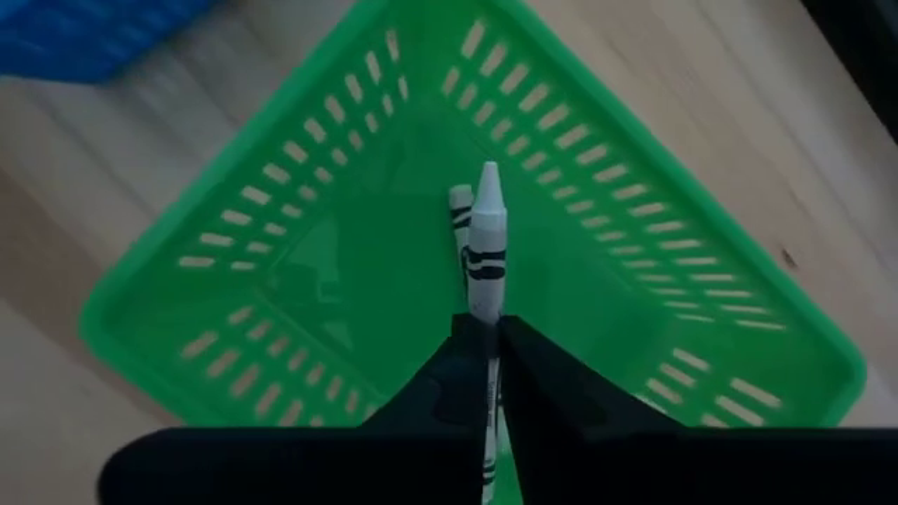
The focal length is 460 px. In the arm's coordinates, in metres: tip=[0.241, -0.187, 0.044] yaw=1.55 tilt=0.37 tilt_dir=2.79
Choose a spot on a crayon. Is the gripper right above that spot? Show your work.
Crayon: pixel (486, 239)
Where the gripper would land: (466, 309)
Gap right in the image ≈ -0.004 m
Gap up in the image ≈ 0.022 m
Image right, in the arm's axes = (cos(yaw), sin(yaw)) = (cos(1.55), sin(1.55)) = (0.021, 1.000)
Image up, in the arm's axes = (-sin(yaw), cos(yaw)) = (-1.000, 0.021)
Move = gap right × image right + gap up × image up = -0.004 × (0.021, 1.000) + 0.022 × (-1.000, 0.021) = (-0.022, -0.004) m
New position = tip + move = (0.241, -0.187) + (-0.022, -0.004) = (0.219, -0.191) m
Distance to move = √((-0.022)² + (-0.004)²) = 0.022 m
Lined up (within 0.02 m)? 0.022 ≥ 0.02, so no
